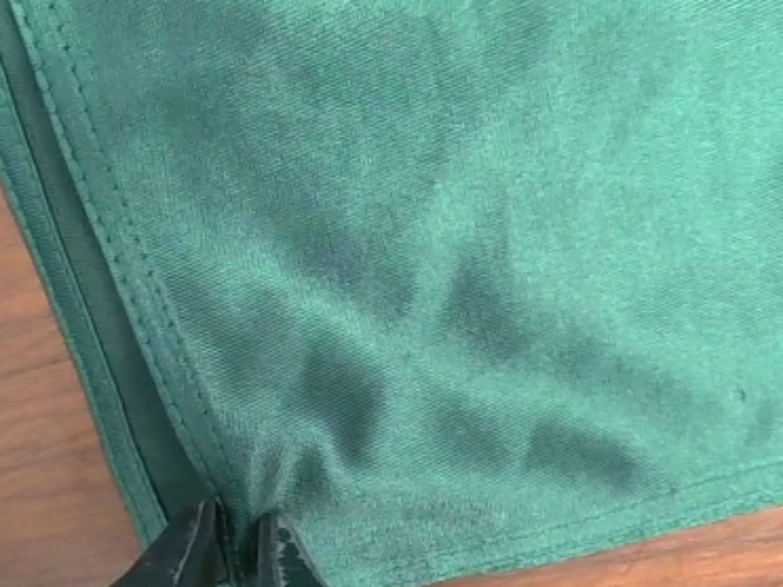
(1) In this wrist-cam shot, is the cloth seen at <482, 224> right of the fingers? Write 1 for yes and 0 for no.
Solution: 1
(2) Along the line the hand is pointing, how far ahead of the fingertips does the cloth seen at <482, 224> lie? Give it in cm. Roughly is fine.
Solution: Approximately 4 cm.
